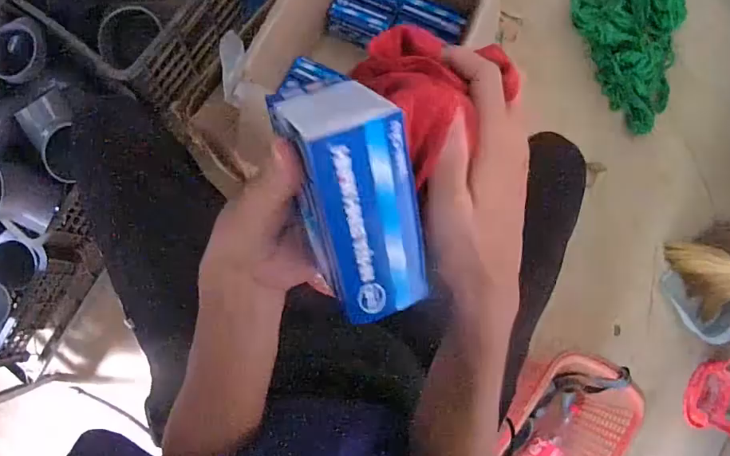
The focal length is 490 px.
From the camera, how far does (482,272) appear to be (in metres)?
0.26

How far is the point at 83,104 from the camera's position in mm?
687

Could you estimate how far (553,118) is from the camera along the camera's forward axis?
121.3 centimetres

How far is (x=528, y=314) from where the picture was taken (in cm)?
55.3

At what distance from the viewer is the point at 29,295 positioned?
767 millimetres

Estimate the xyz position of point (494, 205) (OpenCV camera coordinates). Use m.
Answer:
(0.070, -0.011, 0.258)

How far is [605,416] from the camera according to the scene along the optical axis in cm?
102.3

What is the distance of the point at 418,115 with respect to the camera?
0.690 ft

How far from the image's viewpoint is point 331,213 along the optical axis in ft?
0.66

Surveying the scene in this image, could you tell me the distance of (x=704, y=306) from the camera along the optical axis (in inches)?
46.25
